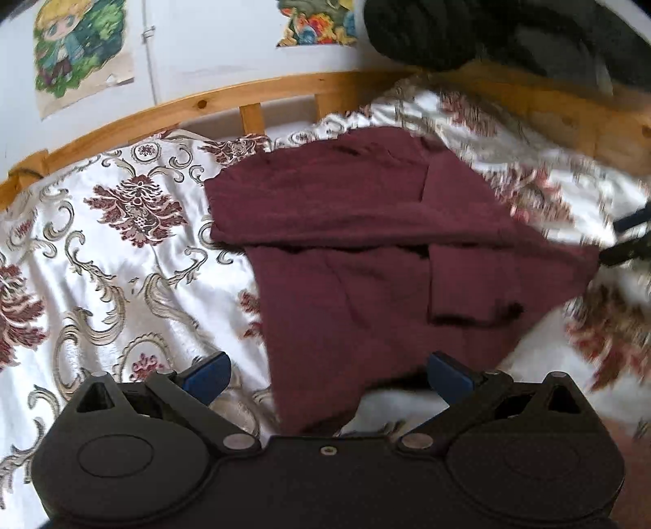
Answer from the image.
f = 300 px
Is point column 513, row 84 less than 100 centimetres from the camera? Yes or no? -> yes
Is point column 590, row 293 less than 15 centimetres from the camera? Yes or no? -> no
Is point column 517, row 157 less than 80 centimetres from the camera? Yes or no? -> yes
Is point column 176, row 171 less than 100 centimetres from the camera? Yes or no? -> yes
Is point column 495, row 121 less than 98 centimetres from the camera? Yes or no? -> yes
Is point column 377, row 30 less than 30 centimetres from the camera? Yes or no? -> no
